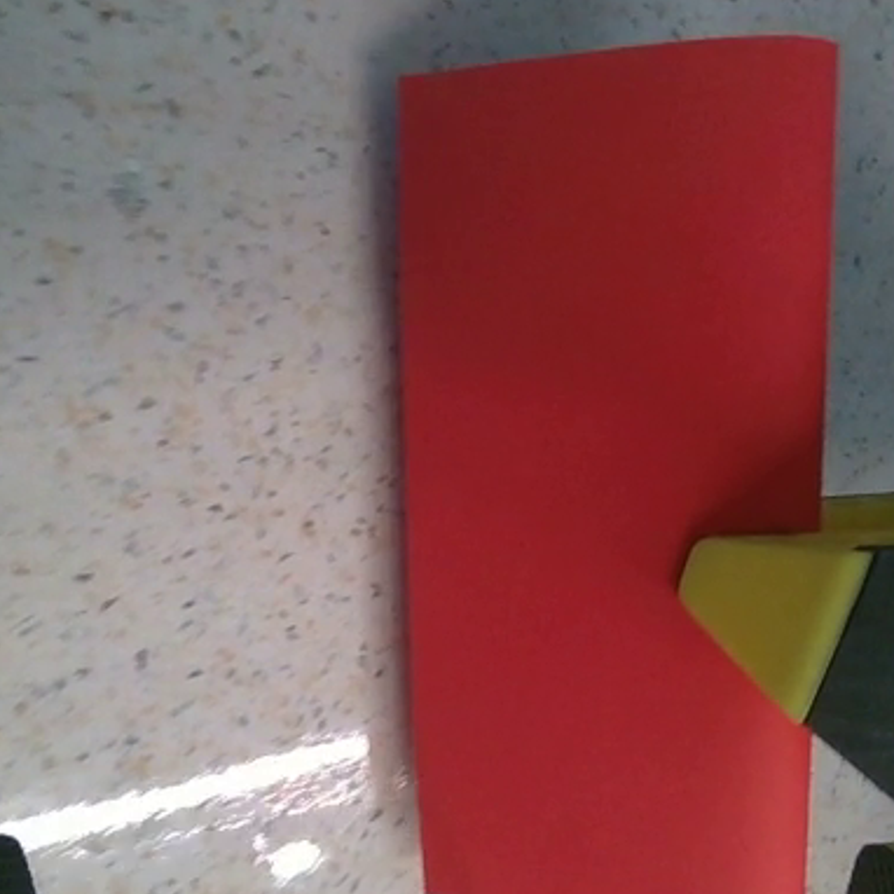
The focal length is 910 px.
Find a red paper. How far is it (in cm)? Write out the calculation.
Location: (619, 209)
Edge pixels: (407, 477), (818, 491)
Apparent size = sqrt((818 - 407)**2 + (491 - 477)**2) = 411 px
True size ~ 9.0 cm
Depth = focal length * true size / apparent size = 910 * 9.0 / 411 = 19.9 cm
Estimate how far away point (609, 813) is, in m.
0.21
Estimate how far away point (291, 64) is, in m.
0.19
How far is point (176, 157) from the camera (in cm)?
18.3
